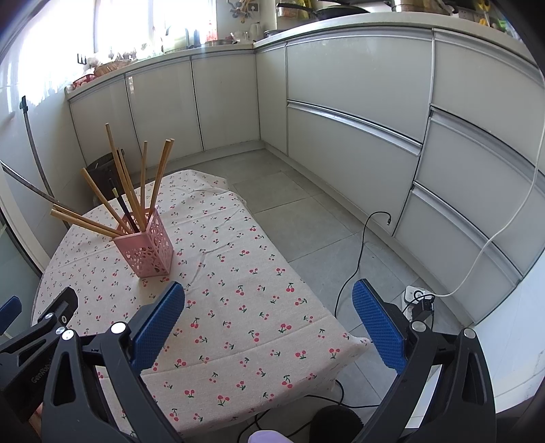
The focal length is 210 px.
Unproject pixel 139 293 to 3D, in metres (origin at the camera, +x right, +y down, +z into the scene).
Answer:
(-0.226, 0.119, 0.301)

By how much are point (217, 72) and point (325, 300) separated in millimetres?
1304

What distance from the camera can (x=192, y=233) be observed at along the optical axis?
41.5 centimetres

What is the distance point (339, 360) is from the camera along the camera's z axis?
0.221 m

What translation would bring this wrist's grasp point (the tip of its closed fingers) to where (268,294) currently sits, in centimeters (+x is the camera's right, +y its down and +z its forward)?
(-0.2, 6.7, 17.5)

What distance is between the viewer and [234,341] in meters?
0.247

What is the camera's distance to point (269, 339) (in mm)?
248

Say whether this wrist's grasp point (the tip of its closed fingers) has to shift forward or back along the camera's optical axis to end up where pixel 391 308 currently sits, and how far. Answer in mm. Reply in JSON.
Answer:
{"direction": "back", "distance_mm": 51}

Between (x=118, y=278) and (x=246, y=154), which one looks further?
(x=246, y=154)

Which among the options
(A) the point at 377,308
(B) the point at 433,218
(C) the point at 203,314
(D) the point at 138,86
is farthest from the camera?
(D) the point at 138,86

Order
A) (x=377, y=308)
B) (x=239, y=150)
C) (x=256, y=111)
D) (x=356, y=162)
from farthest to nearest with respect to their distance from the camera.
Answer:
(x=239, y=150) → (x=256, y=111) → (x=356, y=162) → (x=377, y=308)

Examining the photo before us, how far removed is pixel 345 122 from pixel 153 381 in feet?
2.775

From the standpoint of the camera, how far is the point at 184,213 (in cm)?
46.5

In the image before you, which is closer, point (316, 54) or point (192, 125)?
point (316, 54)

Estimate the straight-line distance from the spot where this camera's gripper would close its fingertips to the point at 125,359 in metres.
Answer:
0.096

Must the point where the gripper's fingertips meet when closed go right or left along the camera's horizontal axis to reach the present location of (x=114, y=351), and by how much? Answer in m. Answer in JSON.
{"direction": "left", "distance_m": 0.055}

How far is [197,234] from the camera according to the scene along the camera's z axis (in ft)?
1.354

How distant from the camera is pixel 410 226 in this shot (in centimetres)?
53.1

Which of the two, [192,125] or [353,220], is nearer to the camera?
[353,220]

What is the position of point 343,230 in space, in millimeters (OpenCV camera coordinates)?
(290, 21, 786)

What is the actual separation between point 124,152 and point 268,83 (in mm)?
967

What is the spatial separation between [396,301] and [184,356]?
23.21 inches

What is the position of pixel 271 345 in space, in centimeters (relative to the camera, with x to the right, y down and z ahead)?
(0.3, 15.6, 24.2)

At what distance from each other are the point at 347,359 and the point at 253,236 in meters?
0.272

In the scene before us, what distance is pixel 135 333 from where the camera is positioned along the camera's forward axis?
61mm

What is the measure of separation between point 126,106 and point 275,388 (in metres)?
1.389

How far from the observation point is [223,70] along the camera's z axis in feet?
3.266
